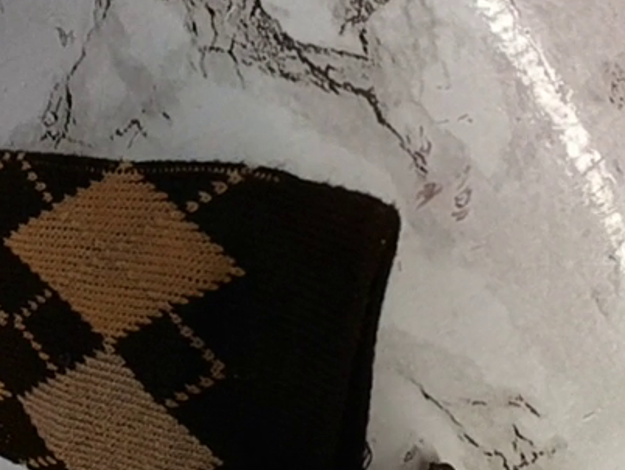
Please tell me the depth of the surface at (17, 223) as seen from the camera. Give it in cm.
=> Its depth is about 10.4 centimetres.
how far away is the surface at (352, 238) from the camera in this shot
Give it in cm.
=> It's 8.9 centimetres away.
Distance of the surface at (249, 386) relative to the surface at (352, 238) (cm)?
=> I get 3.4 centimetres.
